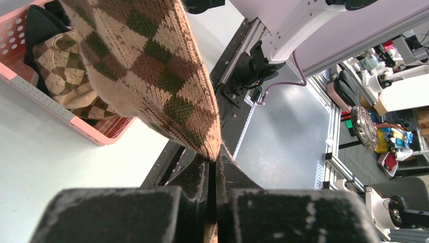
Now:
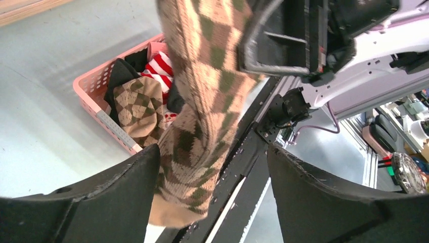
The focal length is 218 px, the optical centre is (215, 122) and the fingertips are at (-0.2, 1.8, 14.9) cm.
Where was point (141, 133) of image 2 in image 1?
[81, 103]
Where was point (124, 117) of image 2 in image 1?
[53, 83]
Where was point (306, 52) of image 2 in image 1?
out of view
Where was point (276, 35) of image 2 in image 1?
out of view
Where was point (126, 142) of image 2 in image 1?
[60, 115]
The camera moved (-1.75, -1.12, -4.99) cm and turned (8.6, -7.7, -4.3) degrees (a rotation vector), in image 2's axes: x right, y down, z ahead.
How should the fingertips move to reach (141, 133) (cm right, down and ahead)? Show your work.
In image 1: (81, 103)
Lens distortion: small
With the camera's turn undone = (81, 103) rotated by (-8.6, 7.7, 4.3) degrees = (119, 128)
Parallax in x = 119 − 141 = -22 px
Pixels from centre = 119 − 215 = -96 px
Depth = (focal length × move right − pixels from centre × move ahead) / parallax = (218 × (-1.75) − (-96) × (-4.99)) / (-22) = (-381.5 − 479.04) / (-22) = -860.54 / (-22) = 39.1 cm
Right of the camera = (x − centre x) × depth / focal length = (141 − 215) × 39.1 / 218 = -13.3 cm
Down from the camera = (y − centre y) × depth / focal length = (133 − 122) × 39.1 / 218 = 2.0 cm
From the fingertips = (right, down, depth) − fingertips = (-13.3, 2.0, 39.1) − (-0.2, 1.8, 14.9) = (-13.1, 0.2, 24.2) cm
Would the fingertips close on that exact spot? no
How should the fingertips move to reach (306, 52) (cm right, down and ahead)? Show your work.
In image 1: out of view, so can't triangulate
Depth ≈ 16.4 cm
Right of the camera = (x − centre x) × depth / focal length = (306 − 215) × 16.4 / 218 = 6.8 cm
Down from the camera = (y − centre y) × depth / focal length = (52 − 122) × 16.4 / 218 = -5.3 cm
From the fingertips = (right, down, depth) − fingertips = (6.8, -5.3, 16.4) − (-0.2, 1.8, 14.9) = (7.0, -7.1, 1.5) cm
Would the fingertips close on that exact spot? no
